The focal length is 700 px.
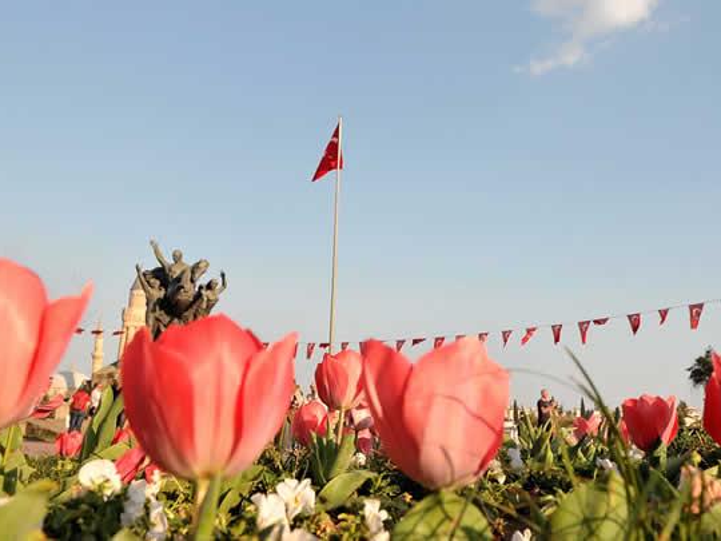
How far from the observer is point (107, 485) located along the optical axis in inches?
63.5

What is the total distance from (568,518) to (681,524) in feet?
0.71

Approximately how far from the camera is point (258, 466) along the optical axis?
2.51 m

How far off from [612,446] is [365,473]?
3.29 ft

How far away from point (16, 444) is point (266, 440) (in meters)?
1.87

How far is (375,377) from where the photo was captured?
125 centimetres

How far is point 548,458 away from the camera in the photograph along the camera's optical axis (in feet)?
10.6

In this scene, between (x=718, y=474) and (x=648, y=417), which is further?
(x=648, y=417)

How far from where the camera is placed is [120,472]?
1827 millimetres

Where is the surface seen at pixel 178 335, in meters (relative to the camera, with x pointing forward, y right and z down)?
(1.06, -0.27, 0.10)

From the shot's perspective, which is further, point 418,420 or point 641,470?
point 641,470

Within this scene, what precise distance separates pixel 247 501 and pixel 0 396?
1.57 metres

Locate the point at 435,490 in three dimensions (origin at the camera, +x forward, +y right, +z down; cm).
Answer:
(122, 13, 39)

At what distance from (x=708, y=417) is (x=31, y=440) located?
24.5 m

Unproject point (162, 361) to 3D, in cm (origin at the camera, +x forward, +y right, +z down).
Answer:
(99, -28, 13)

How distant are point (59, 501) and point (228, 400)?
3.21 feet

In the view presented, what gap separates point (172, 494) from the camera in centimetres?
257

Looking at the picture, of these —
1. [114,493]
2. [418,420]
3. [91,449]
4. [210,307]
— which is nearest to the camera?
[418,420]

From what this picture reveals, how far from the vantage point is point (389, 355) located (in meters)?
1.22

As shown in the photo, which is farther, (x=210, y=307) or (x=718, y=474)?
(x=210, y=307)

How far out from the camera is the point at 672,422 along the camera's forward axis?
2.88 meters

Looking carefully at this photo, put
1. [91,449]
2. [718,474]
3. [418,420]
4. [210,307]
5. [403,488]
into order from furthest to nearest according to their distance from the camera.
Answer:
[210,307] > [403,488] > [91,449] > [718,474] > [418,420]

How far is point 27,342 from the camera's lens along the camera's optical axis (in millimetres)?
958
